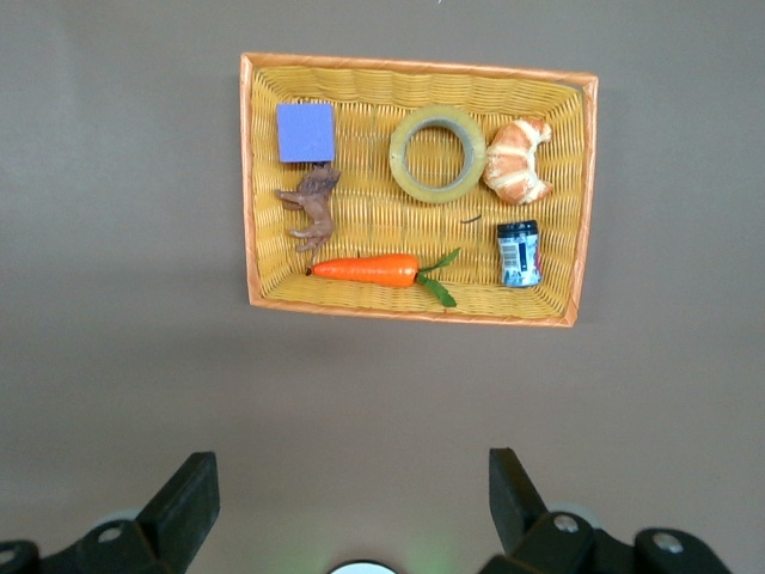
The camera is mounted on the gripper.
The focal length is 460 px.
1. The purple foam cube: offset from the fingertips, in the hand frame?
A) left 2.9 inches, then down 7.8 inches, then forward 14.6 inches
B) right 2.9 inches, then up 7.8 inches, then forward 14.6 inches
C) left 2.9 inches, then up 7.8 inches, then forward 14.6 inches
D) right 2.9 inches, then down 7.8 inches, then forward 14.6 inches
C
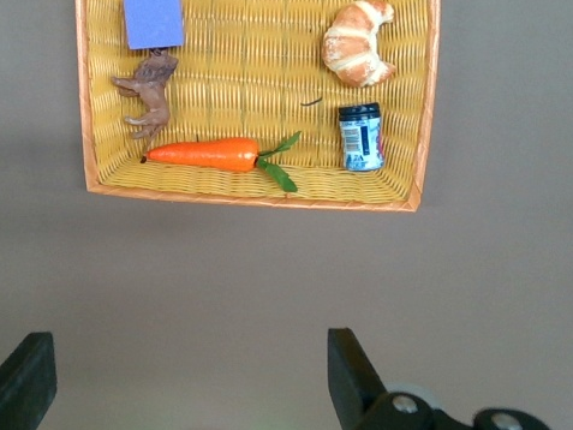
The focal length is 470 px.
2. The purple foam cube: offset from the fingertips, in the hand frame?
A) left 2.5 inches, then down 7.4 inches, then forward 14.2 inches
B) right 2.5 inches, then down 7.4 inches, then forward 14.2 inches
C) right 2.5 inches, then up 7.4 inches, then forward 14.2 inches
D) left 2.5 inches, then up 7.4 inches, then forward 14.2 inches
D
